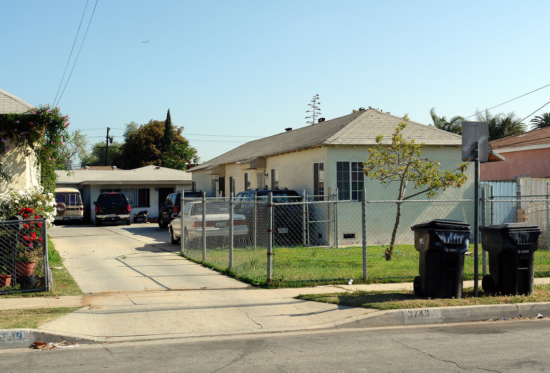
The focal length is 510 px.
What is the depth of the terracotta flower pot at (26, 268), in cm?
944.5
